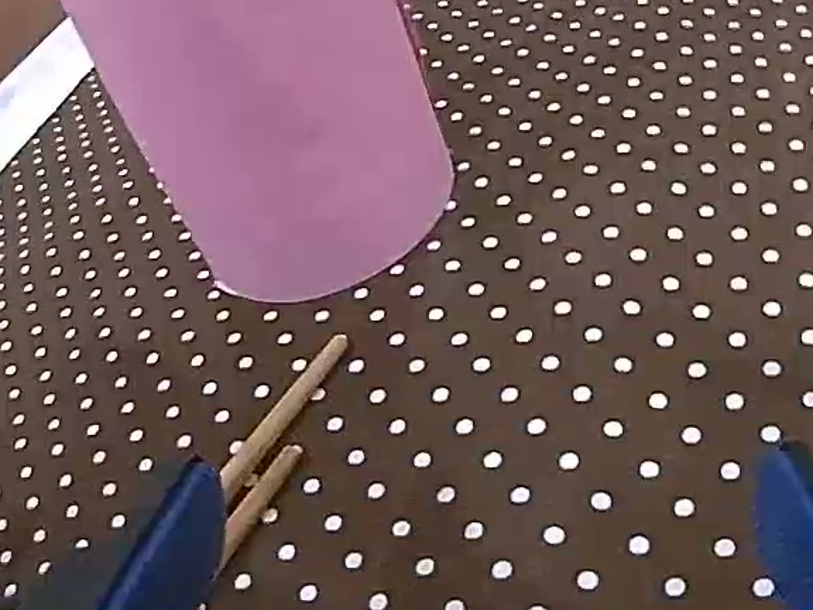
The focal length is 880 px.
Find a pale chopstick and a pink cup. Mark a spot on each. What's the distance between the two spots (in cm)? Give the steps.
Pale chopstick: pixel (277, 421), depth ≈ 20.8 cm
Pink cup: pixel (246, 33), depth ≈ 19.3 cm
Gap across the image ≈ 9.3 cm
Depth gap = 20.8 - 19.3 = 1.5 cm
Distance = √(gap across the image² + depth gap²) = √(9.3² + 1.5²) = 9.4 cm
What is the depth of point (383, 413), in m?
0.206
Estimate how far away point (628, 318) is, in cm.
20.8
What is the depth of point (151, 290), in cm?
26.5
